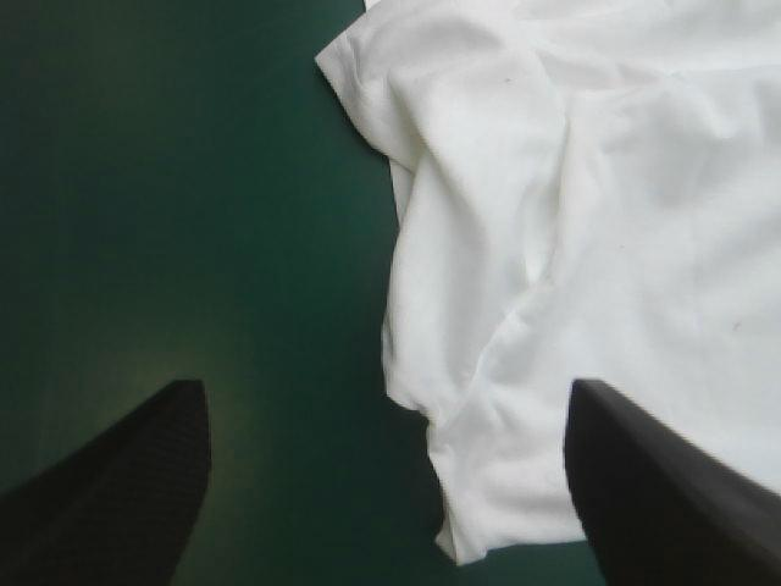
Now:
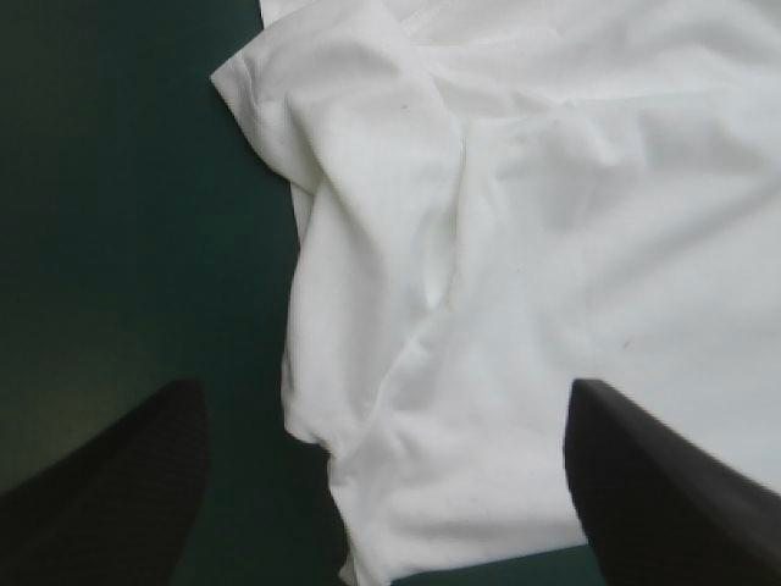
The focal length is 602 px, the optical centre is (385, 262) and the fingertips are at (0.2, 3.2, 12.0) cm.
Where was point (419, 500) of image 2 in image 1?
[516, 472]
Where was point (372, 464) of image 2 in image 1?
[470, 434]
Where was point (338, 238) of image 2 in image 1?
[439, 211]
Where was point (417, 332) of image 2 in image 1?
[517, 306]
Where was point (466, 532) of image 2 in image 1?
[563, 507]
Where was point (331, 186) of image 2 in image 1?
[433, 159]
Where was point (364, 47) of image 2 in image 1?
[467, 21]
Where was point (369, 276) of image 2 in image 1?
[469, 248]
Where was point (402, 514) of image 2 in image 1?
[498, 485]
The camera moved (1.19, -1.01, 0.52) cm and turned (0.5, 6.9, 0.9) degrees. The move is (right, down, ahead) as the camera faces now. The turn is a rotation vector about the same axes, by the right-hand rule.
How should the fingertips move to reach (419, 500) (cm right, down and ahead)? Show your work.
In image 1: (516, 472)
Lens distortion: small
With the camera's turn undone = (516, 472) rotated by (-0.5, -6.9, -0.9) degrees = (445, 472)
Disparity in y = 472 - 500 = -28 px
Pixels from centre = 472 - 262 = 210 px
Depth = (focal length * move down - pixels from centre * move ahead) / disparity = (602 * (-1.01) - 210 * 0.52) / (-28) = (-608.02 - 109.2) / (-28) = -717.22 / (-28) = 25.6 cm
Right of the camera = (x - centre x) * depth / focal length = (419 - 385) * 25.6 / 602 = 1.4 cm
Down from the camera = (y - centre y) * depth / focal length = (500 - 262) * 25.6 / 602 = 10.1 cm
From the fingertips = (right, down, depth) - fingertips = (1.4, 10.1, 25.6) - (0.2, 3.2, 12.0) = (1.2, 6.9, 13.6) cm
If I closed now, would that point be between the fingertips? no
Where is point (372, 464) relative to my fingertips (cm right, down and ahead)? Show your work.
In image 1: (470, 434)
Lens distortion: small
With the camera's turn undone = (470, 434) rotated by (-0.5, -6.9, -0.9) degrees = (400, 437)
Disparity in x = 400 - 372 = 28 px
Pixels from centre = 400 - 385 = 15 px
Depth = (focal length * move right - pixels from centre * move ahead) / disparity = (602 * 1.19 - 15 * 0.52) / 28 = (716.38 - 7.8) / 28 = 708.58 / 28 = 25.3 cm
Right of the camera = (x - centre x) * depth / focal length = (372 - 385) * 25.3 / 602 = -0.5 cm
Down from the camera = (y - centre y) * depth / focal length = (464 - 262) * 25.3 / 602 = 8.5 cm
From the fingertips = (right, down, depth) - fingertips = (-0.5, 8.5, 25.3) - (0.2, 3.2, 12.0) = (-0.7, 5.3, 13.3) cm
If I closed now, would that point be between the fingertips? no
